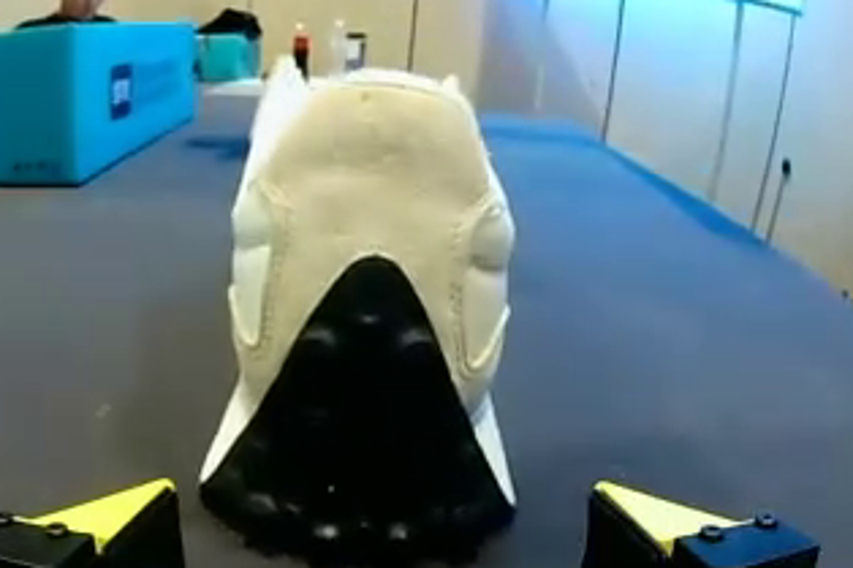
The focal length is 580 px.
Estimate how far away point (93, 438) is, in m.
0.175
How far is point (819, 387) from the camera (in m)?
0.238
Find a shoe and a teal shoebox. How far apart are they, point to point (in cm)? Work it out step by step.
Shoe: pixel (354, 452), depth ≈ 12.9 cm
Teal shoebox: pixel (47, 104), depth ≈ 41.0 cm
Offset in the image plane ≈ 33.6 cm
Depth offset = 41.0 − 12.9 = 28.1 cm
Total distance = √(offset in the image plane² + depth offset²) = √(33.6² + 28.1²) = 43.8 cm
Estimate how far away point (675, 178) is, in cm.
218.3
